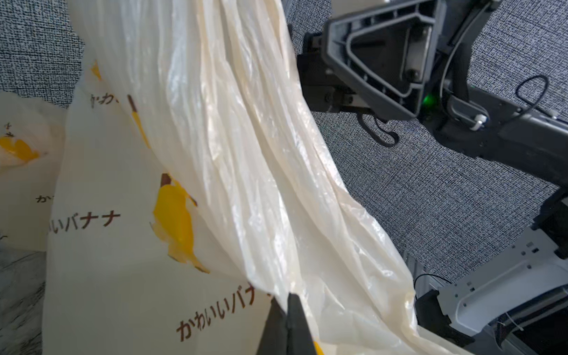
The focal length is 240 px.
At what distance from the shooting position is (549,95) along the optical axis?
50.2cm

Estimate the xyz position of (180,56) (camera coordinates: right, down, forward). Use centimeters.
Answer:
(-3.3, -3.6, 7.3)

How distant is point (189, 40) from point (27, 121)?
286 mm

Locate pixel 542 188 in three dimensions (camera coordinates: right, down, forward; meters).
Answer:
(0.602, 0.023, 0.550)

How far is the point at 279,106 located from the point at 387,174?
68.6cm

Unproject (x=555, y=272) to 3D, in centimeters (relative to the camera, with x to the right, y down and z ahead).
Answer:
(35.7, 11.7, 31.4)

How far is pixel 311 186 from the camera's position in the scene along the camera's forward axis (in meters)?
0.106

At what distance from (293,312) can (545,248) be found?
0.419m

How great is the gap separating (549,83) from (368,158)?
40.1 cm

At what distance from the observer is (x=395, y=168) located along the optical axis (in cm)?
69.7

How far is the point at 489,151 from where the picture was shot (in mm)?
247

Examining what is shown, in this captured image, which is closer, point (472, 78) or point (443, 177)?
point (472, 78)

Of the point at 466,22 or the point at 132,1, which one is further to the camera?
the point at 466,22

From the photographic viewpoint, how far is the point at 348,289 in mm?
133

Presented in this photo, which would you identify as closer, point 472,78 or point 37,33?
point 37,33

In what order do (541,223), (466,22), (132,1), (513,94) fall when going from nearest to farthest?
1. (132,1)
2. (466,22)
3. (541,223)
4. (513,94)

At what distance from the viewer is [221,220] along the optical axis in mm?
77

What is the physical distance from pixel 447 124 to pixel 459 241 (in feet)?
1.983

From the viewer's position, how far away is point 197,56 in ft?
0.250

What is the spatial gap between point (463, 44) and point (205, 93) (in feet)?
0.775

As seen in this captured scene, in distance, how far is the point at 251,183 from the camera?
0.265 ft

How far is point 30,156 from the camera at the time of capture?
223 mm

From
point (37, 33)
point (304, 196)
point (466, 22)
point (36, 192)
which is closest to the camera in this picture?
point (304, 196)
